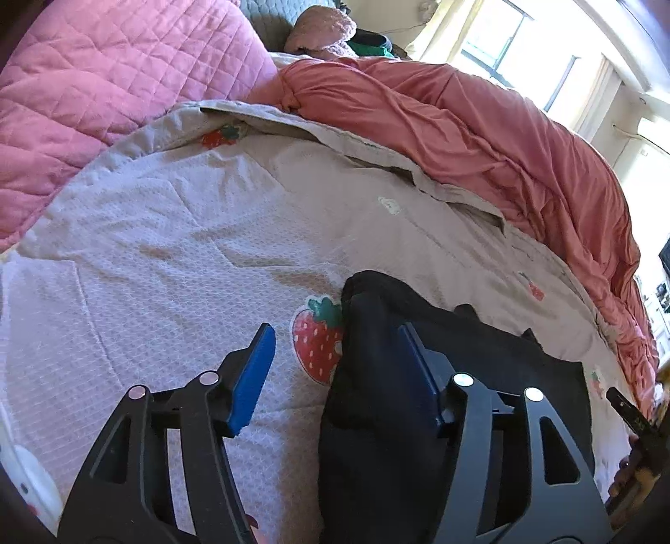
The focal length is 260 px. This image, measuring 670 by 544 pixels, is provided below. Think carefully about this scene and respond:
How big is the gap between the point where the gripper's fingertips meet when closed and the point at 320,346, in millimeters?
55

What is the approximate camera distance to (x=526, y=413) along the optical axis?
1.98 inches

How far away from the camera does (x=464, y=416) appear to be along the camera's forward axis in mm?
55

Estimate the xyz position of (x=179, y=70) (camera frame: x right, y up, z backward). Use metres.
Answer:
(-0.253, 0.322, -0.272)

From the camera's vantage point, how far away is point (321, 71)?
0.456m

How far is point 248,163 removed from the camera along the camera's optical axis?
0.932 ft

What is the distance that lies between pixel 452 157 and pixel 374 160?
0.180 meters

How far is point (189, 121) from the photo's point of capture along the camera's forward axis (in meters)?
0.253

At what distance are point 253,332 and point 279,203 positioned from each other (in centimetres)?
14.6

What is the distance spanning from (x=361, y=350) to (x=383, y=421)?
0.047m

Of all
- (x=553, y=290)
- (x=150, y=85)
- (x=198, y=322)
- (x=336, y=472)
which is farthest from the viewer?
(x=553, y=290)

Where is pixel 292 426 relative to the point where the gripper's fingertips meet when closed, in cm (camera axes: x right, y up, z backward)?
(-2.5, -6.1, -0.2)

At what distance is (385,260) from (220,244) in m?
0.163

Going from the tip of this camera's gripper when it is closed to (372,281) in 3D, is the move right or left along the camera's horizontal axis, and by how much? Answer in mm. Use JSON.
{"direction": "right", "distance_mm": 30}

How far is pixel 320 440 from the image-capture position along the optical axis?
4.74 inches

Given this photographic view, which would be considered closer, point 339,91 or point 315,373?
point 315,373

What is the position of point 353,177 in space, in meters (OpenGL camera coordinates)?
(0.028, 0.130, -0.358)

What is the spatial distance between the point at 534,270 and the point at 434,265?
33.1 centimetres

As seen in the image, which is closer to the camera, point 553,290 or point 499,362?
point 499,362

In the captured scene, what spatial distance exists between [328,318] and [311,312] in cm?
1.4

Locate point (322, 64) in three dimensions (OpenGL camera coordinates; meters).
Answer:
(-0.028, 0.468, -0.461)

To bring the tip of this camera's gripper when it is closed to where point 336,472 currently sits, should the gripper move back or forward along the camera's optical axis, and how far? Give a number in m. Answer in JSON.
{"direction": "back", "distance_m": 0.028}

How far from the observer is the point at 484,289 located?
305 mm

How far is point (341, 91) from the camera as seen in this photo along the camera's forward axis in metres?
0.442

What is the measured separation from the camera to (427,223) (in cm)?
35.8

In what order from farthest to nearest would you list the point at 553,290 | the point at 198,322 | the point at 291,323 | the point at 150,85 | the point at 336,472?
the point at 553,290
the point at 150,85
the point at 291,323
the point at 198,322
the point at 336,472

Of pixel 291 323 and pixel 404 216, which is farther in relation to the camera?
pixel 404 216
